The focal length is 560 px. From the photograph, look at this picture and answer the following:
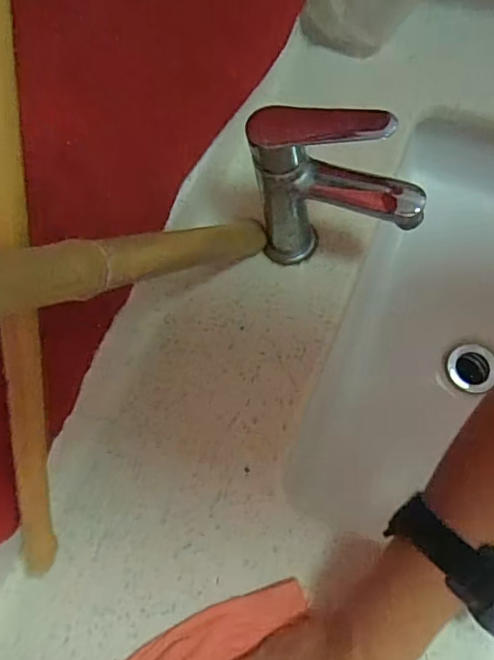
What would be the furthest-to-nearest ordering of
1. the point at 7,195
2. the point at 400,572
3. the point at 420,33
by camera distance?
1. the point at 420,33
2. the point at 400,572
3. the point at 7,195

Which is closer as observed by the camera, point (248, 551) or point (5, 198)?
point (5, 198)

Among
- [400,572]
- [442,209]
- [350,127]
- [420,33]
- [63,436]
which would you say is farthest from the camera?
[442,209]

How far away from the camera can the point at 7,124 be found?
0.936 ft

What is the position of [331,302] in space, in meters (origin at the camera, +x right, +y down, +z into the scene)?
(0.081, -0.028, 0.515)

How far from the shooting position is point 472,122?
59.4 cm

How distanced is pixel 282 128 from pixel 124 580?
1.181 feet

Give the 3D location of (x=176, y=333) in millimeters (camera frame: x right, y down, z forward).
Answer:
(-61, 1, 524)

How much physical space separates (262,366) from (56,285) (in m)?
0.239

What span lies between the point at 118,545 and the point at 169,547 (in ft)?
0.130

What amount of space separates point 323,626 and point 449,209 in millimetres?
515

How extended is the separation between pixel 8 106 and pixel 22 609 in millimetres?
357

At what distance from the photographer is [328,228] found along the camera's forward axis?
544mm

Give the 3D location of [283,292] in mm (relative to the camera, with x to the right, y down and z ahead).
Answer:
(37, -37, 525)

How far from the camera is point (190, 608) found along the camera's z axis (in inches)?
16.94

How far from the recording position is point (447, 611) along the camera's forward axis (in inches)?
13.33

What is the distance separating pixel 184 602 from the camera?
43.3cm

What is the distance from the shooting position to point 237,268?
1.791ft

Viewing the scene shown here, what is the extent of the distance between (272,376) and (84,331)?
0.159 m

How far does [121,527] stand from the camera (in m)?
0.462

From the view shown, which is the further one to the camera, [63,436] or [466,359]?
[466,359]

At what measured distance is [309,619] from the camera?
387 mm

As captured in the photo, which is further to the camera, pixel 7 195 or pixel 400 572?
pixel 400 572
